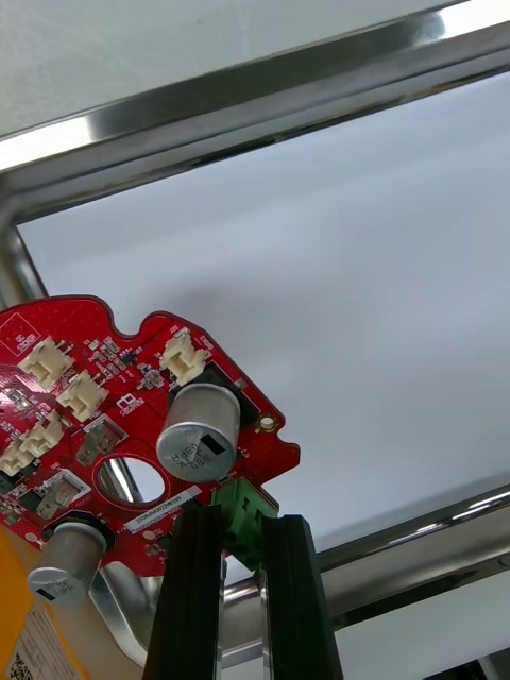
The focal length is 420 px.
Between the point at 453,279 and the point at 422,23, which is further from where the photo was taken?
the point at 453,279

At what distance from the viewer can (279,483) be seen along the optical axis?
217 millimetres

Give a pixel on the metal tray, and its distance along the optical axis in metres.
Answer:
(265,102), 0.144 metres

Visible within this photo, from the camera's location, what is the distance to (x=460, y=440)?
0.739 ft

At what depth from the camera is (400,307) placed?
7.86 inches

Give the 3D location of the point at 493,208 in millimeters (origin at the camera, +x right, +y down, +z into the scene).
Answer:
(116, -57, 194)

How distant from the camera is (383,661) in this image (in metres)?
0.261

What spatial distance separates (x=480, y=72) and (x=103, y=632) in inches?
12.97

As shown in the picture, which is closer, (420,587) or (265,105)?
(265,105)

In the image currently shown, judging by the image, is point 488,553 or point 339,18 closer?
point 339,18

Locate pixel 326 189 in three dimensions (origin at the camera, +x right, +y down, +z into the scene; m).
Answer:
(0.036, -0.061, 0.181)

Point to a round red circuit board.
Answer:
[129, 425]

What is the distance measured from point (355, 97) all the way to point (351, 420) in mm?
147

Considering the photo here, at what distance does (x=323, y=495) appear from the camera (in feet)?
0.730

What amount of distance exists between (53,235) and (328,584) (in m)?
0.220

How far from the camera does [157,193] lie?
17.2cm

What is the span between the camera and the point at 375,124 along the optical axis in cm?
17.7

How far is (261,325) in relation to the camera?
0.193m

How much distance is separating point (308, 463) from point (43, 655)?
0.160 metres
